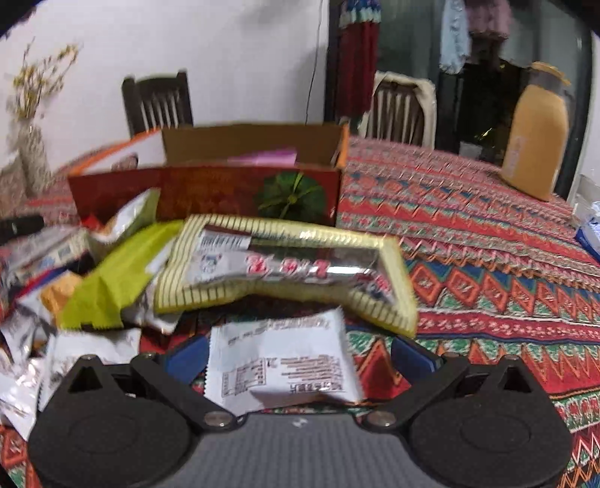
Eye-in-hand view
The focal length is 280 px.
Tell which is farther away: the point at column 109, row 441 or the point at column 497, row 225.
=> The point at column 497, row 225
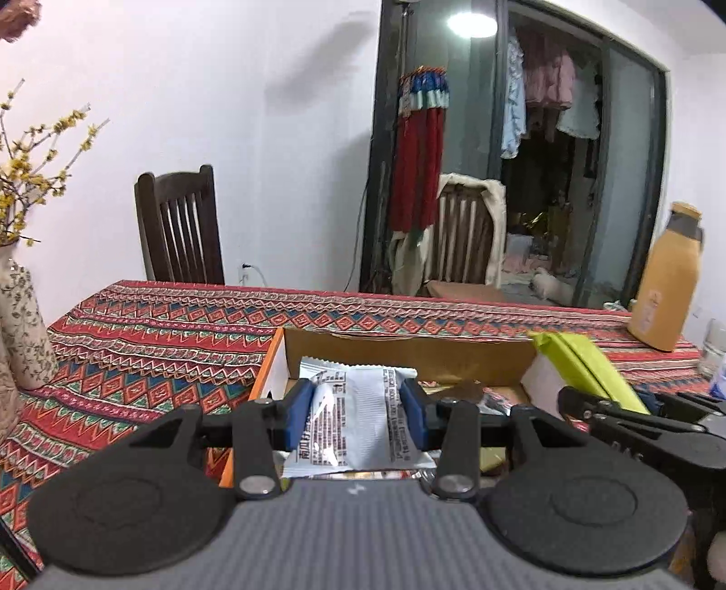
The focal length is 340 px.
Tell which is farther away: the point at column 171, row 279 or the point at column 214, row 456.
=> The point at column 171, row 279
